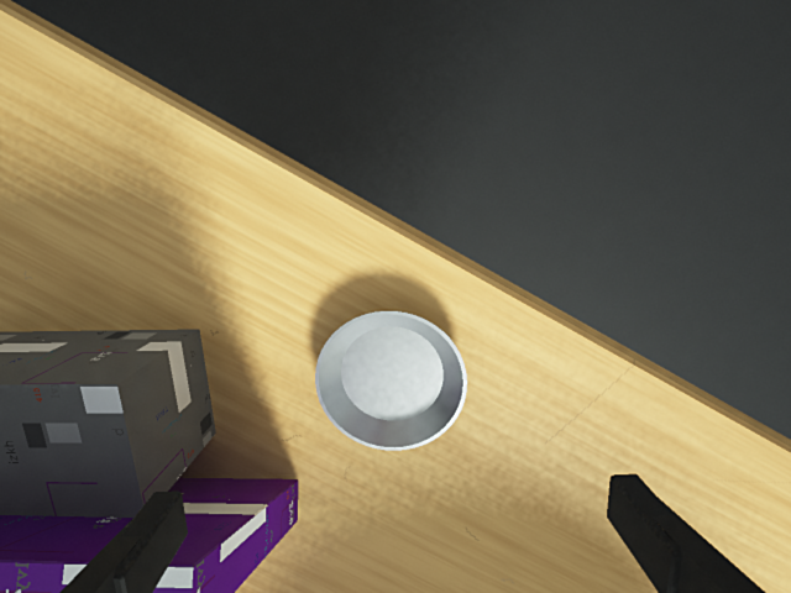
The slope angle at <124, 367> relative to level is 90 degrees.
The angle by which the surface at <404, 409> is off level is 0 degrees.
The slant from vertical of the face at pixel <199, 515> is 25 degrees.
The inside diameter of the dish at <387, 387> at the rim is 5.9 cm.
